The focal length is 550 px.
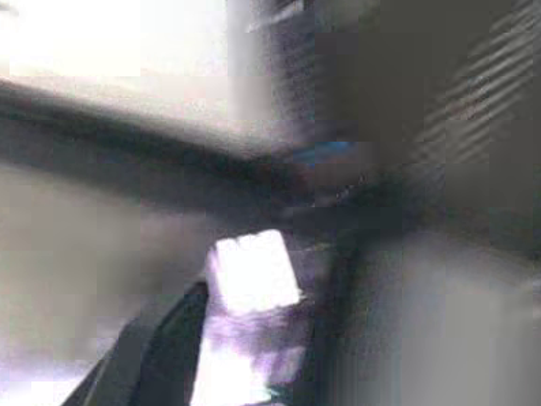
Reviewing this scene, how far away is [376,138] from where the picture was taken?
0.36m

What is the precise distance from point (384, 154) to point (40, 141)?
2.035 feet

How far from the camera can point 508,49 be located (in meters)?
0.27

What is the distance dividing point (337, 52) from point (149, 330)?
24.0cm

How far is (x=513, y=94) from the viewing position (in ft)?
0.98

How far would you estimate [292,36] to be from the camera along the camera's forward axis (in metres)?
0.29

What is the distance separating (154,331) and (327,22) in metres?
0.23

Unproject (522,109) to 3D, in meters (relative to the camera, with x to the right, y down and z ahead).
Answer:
(0.145, -0.054, 0.308)

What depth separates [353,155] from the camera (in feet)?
1.26

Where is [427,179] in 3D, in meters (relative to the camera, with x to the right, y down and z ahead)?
(0.113, -0.017, 0.391)

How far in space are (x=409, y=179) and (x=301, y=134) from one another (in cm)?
8.7

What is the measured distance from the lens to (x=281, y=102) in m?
0.35

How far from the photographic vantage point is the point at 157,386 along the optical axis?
0.265 ft

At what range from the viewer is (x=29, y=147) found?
0.83 meters

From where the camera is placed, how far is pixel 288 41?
298 mm

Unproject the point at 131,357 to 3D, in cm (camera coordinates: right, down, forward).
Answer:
(-2.0, 2.2, 8.0)

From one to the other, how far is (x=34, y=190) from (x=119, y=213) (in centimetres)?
13.3
